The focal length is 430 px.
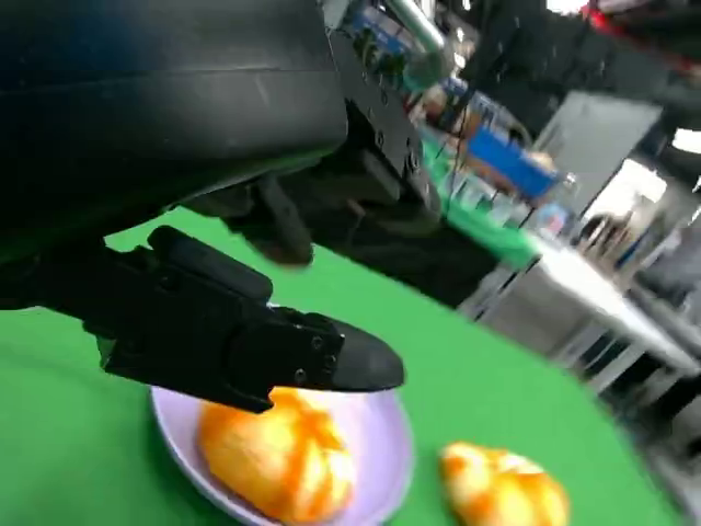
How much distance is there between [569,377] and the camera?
0.692 meters

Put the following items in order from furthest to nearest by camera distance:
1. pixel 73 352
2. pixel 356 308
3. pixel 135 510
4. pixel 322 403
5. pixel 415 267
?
pixel 415 267 > pixel 356 308 > pixel 322 403 > pixel 73 352 > pixel 135 510

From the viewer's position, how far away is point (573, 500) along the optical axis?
1.394 feet

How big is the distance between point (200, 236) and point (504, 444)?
0.385m

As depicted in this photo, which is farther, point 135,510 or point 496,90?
point 496,90

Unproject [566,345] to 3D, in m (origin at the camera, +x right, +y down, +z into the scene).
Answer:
(0.617, 0.239, 1.260)

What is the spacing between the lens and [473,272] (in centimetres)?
105.0

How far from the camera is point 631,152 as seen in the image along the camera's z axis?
116.0 cm

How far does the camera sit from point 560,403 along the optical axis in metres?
0.595

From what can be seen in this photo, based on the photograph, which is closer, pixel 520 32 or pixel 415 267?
pixel 415 267

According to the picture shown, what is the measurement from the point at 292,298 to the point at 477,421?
0.760 ft

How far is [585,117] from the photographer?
1379 mm

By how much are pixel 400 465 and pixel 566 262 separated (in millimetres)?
1182

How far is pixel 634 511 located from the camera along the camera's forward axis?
18.48 inches

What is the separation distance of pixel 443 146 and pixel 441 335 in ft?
3.443

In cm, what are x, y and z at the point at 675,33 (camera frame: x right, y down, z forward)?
(283.9, -207.0, 380.2)

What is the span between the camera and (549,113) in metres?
1.972

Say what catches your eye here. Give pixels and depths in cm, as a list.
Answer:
- plate (386,437): 34.6 cm
- bun (504,489): 33.0 cm
